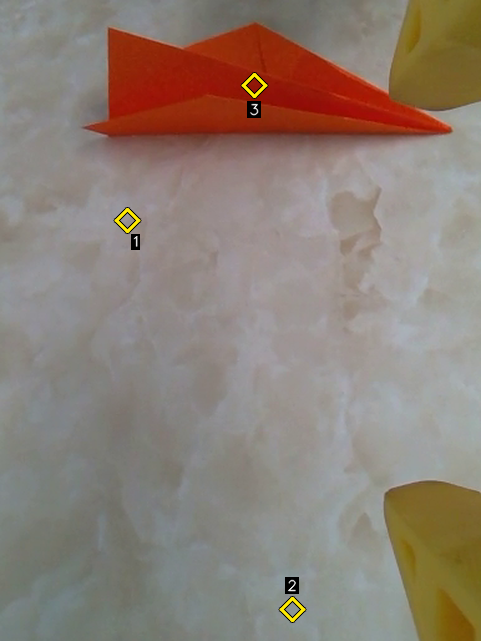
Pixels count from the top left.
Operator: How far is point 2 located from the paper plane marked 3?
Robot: 24.4 cm
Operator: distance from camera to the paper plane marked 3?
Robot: 25.6 cm
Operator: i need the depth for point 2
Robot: 18.9 cm
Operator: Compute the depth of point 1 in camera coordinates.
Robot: 27.9 cm
